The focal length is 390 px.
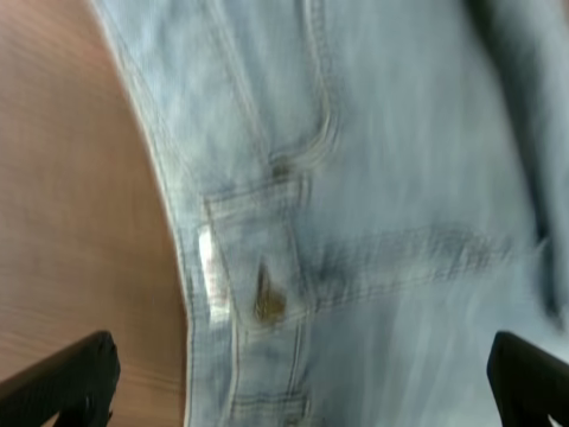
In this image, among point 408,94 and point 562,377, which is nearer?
point 562,377

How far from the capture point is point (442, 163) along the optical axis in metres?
0.244

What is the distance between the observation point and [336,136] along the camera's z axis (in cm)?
21.3

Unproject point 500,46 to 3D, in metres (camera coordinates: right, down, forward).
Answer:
(0.138, -0.106, 0.236)

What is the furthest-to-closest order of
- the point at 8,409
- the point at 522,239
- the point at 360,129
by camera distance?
the point at 522,239, the point at 360,129, the point at 8,409

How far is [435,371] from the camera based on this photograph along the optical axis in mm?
297

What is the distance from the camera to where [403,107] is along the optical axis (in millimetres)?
223

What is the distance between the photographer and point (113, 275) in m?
0.191

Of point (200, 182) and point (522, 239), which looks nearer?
point (200, 182)

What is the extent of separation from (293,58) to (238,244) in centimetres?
10.1

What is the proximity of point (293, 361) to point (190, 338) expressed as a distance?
69mm

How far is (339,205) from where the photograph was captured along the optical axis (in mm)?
226

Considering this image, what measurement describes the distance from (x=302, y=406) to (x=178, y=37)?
0.761 feet

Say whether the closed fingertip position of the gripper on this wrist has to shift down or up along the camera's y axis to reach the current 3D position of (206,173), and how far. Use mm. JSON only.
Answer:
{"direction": "up", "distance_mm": 54}

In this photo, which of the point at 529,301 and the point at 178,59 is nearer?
the point at 178,59

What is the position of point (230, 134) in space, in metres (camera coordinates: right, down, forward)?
(-0.026, -0.039, 0.193)

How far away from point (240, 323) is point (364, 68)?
6.27 inches

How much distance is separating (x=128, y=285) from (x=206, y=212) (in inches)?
2.06

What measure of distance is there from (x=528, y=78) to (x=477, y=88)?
1.82 inches

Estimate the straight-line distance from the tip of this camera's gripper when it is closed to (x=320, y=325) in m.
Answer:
0.155

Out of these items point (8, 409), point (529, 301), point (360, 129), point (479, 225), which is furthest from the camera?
point (529, 301)

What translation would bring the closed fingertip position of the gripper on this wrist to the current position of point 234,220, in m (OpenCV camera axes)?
(-0.031, -0.031, 0.110)

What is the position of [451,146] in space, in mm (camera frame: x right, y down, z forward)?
(108, -43, 243)

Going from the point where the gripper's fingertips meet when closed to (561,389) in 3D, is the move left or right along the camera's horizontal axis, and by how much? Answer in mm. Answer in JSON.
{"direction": "right", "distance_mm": 45}

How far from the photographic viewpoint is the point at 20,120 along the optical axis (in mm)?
162

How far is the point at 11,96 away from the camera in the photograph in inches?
6.24

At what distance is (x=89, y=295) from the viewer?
18.9cm
